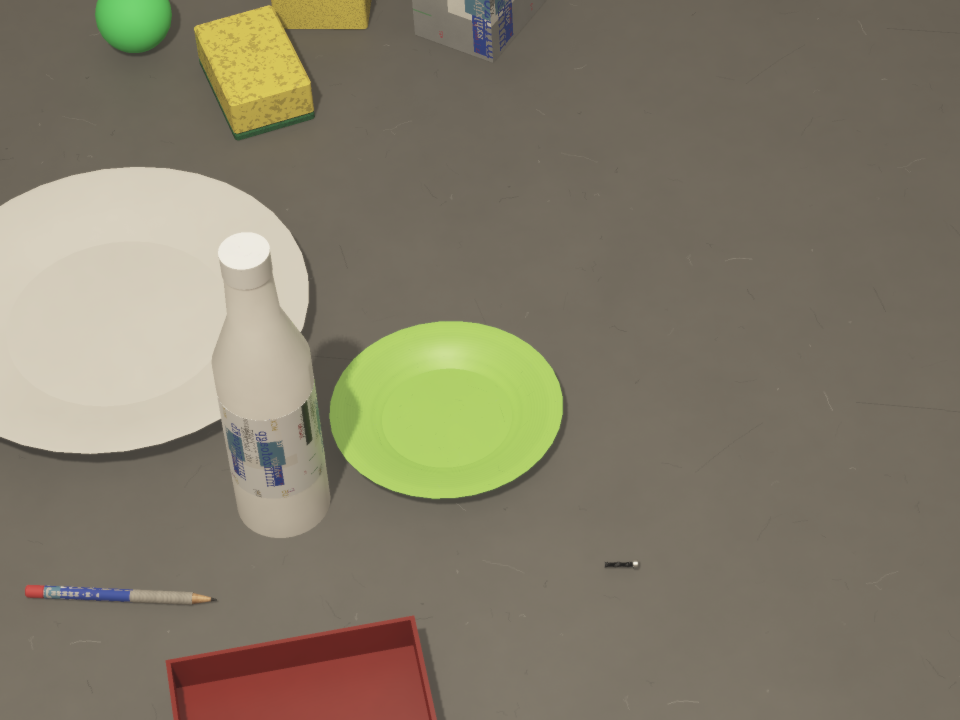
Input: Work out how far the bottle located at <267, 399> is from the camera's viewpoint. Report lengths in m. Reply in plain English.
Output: In camera coordinates, the bottle located at <267, 399> has a depth of 1.62 m.
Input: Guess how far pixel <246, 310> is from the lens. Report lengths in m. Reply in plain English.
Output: Relative to the camera, pixel <246, 310> sits at a depth of 1.58 m.
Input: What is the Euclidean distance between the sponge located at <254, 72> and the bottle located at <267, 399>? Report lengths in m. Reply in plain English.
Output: Between the sponge located at <254, 72> and the bottle located at <267, 399>, the distance is 0.41 m.
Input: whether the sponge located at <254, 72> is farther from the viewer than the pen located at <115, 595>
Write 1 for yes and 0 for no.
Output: 1
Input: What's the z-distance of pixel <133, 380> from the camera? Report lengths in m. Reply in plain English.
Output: The camera sees pixel <133, 380> at a depth of 1.81 m.
